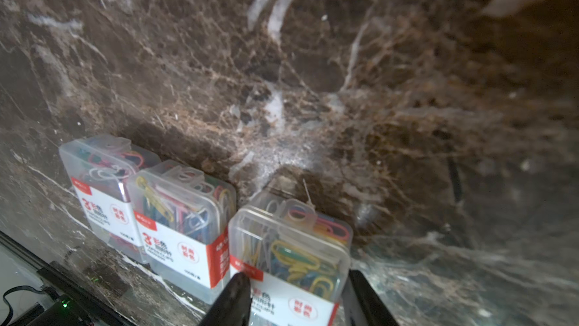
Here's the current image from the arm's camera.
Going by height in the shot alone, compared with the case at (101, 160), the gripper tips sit lower.
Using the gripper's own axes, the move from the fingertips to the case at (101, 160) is 10.9 centimetres to the left, 3.3 centimetres up and 4.3 centimetres forward.
